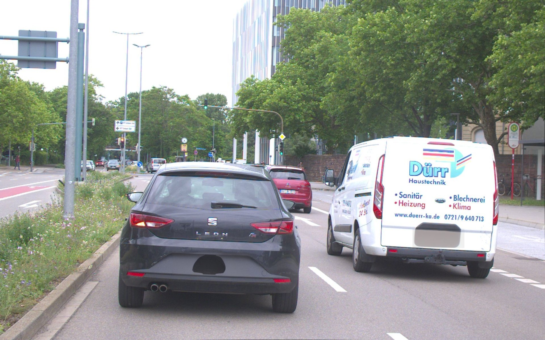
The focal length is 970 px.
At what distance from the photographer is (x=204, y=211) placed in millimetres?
8460

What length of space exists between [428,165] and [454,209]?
26.5 inches

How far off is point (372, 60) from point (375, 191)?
37.3 meters

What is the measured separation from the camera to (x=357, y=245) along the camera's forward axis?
15.1 meters

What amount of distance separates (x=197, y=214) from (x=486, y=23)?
40.9 metres

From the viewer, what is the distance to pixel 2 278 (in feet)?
31.2

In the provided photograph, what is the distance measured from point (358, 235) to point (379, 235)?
5.49 feet

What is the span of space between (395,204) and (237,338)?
509cm

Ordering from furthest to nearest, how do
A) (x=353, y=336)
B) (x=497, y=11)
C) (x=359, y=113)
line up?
1. (x=359, y=113)
2. (x=497, y=11)
3. (x=353, y=336)

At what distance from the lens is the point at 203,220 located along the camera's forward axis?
27.5 ft

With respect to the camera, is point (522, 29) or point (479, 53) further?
point (479, 53)

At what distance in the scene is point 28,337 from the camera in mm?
7475

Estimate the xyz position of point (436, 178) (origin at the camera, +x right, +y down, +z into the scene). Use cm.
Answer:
(219, 16, 1285)

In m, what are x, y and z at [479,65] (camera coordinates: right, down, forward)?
(10.91, -5.26, 50.87)

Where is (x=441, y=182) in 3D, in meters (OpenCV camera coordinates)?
(2.26, 0.20, 12.87)

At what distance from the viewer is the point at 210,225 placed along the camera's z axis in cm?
839

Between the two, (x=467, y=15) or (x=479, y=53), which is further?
(x=479, y=53)

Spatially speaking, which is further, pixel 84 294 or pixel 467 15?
pixel 467 15

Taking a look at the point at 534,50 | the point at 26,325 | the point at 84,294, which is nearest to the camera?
the point at 26,325

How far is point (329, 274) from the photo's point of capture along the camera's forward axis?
44.8ft

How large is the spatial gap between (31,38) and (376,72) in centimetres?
1923

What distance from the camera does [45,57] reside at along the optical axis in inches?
1779

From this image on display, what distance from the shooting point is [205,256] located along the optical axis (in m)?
8.24
